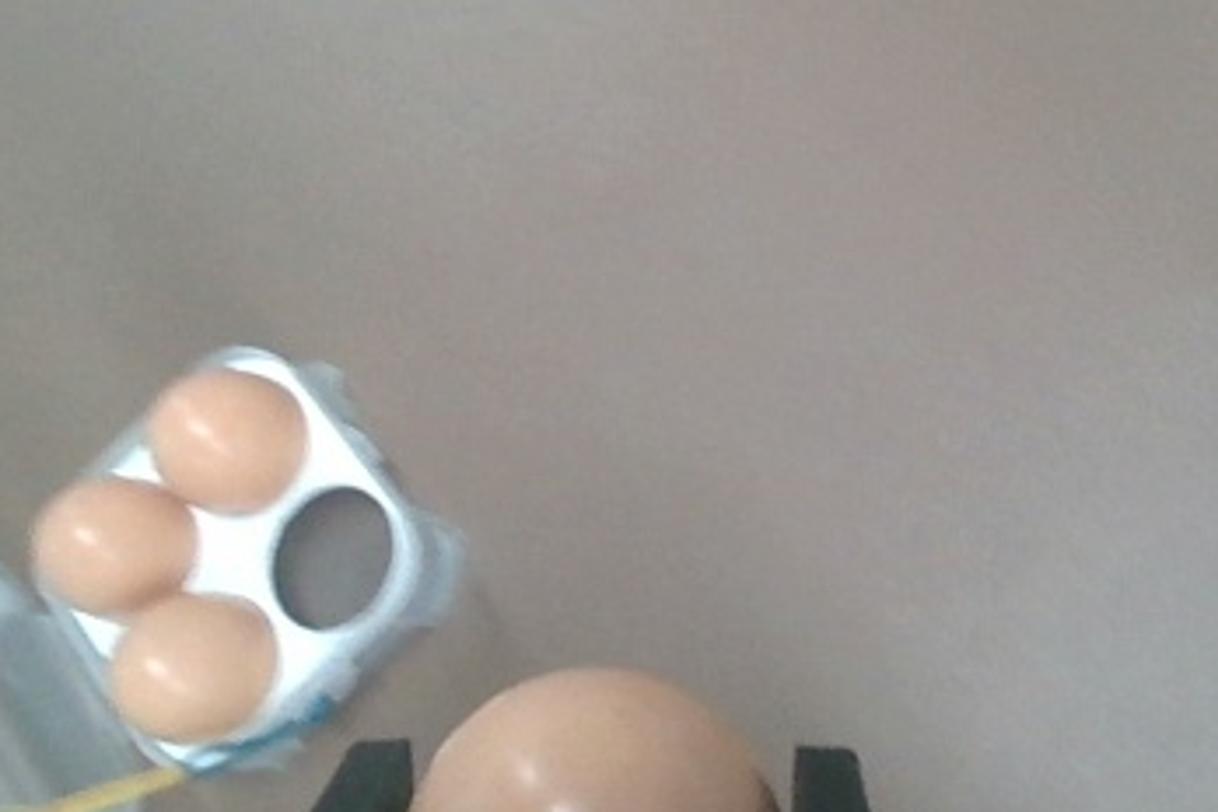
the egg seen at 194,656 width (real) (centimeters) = 4.3
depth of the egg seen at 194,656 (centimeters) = 36.0
